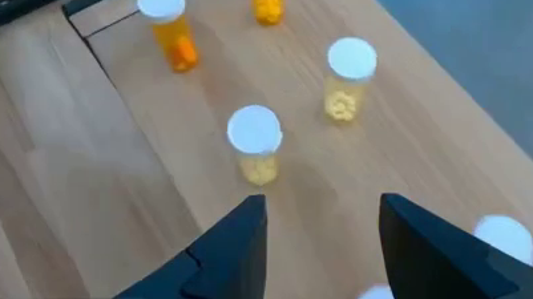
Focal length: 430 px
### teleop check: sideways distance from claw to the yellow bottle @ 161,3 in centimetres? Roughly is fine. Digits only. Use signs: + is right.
-8

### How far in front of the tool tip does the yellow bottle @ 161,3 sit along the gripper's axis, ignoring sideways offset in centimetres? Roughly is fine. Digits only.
16

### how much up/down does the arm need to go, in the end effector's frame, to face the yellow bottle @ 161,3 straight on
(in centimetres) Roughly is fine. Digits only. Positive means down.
-4

